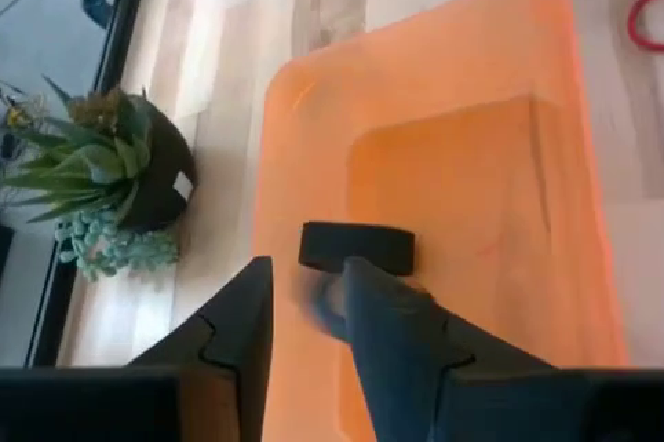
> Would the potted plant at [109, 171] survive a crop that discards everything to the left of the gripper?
No
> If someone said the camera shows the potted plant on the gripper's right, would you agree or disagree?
Disagree
